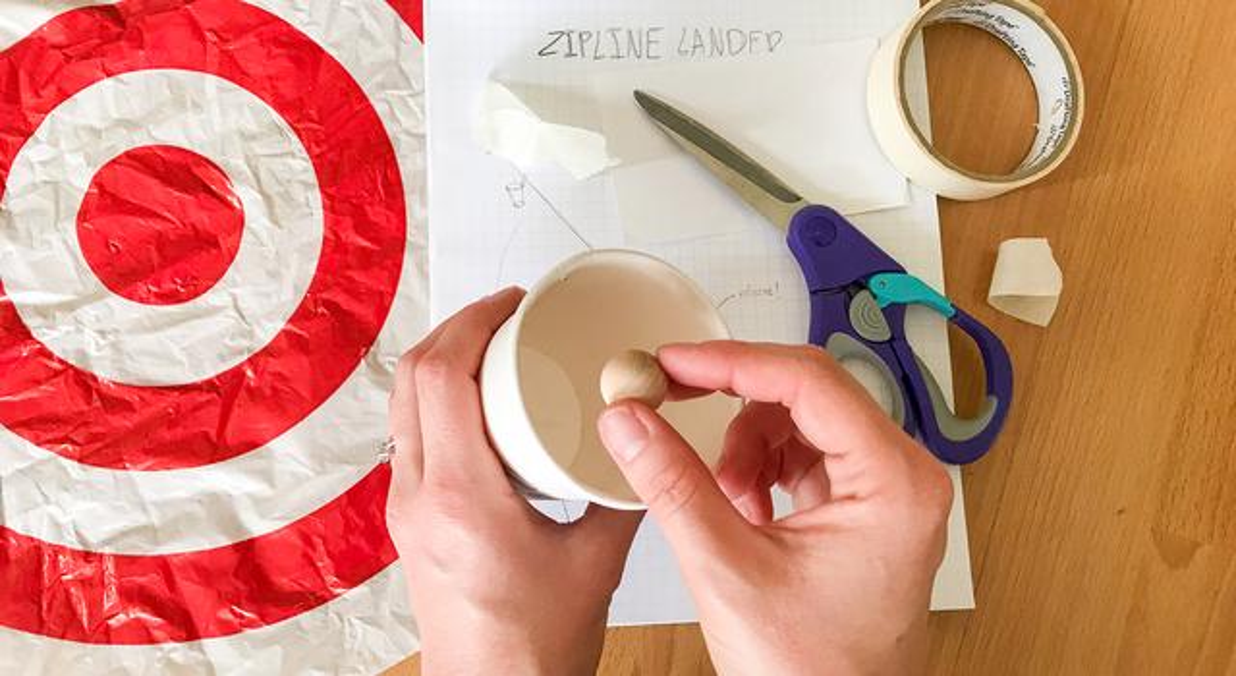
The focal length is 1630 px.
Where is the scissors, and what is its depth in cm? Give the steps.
Position in the image: (860, 296)
Endpoints: (640, 91), (995, 439)
Span in the image = sqrt((995 - 640)**2 + (439 - 91)**2) = 497 px
Physical span ~ 19.6 cm
Depth = focal length * physical span / span in the image = 1630 * 19.6 / 497 = 64.3 cm
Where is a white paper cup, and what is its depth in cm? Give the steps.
Position in the image: (574, 362)
Endpoints: (516, 481), (665, 263)
Span in the image = sqrt((665 - 516)**2 + (481 - 263)**2) = 264 px
Physical span ~ 8.7 cm
Depth = focal length * physical span / span in the image = 1630 * 8.7 / 264 = 53.7 cm
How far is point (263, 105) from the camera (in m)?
0.655
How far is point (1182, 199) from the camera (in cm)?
67.2
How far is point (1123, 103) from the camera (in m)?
0.676
